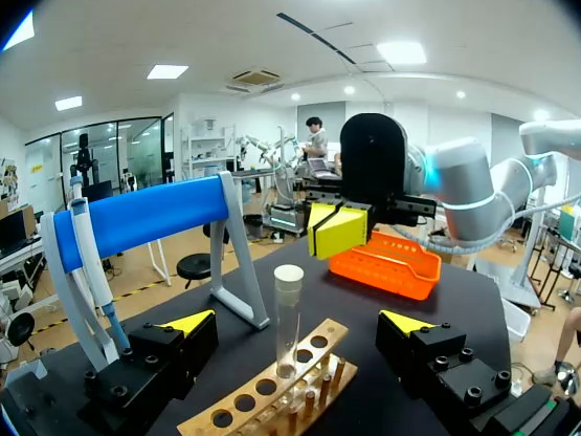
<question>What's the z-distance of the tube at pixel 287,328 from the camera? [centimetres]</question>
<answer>It's about 17.2 cm away.</answer>
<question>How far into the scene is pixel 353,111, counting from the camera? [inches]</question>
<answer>Estimated at 202.9 in.</answer>
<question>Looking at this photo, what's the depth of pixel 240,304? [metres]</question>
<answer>Its depth is about 0.416 m.</answer>
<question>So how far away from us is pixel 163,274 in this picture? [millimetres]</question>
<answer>The camera is 1818 mm from pixel 163,274.</answer>
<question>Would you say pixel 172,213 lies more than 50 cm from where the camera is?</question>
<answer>No.</answer>
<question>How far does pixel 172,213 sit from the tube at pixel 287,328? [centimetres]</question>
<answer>That's roughly 21.2 cm.</answer>
